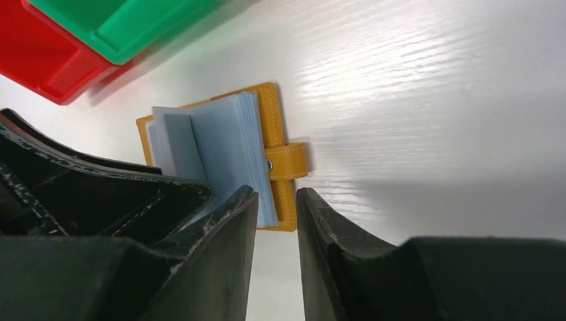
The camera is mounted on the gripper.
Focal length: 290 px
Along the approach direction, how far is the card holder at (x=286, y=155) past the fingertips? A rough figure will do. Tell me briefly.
The approach depth from the fingertips to the card holder at (x=286, y=155) is about 4 centimetres.
